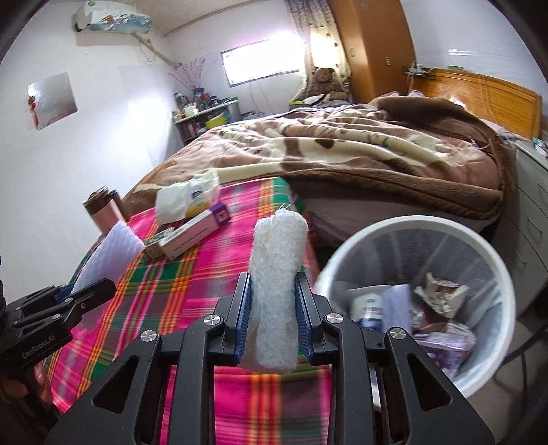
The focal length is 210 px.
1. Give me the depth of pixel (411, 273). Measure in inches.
~11 in.
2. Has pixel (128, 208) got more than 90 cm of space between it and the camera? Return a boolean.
False
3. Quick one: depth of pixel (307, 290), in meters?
~0.10 m.
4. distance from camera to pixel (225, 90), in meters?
~2.22 m.
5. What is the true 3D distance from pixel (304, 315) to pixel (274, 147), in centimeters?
~81 cm.
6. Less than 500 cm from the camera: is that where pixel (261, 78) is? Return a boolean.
True
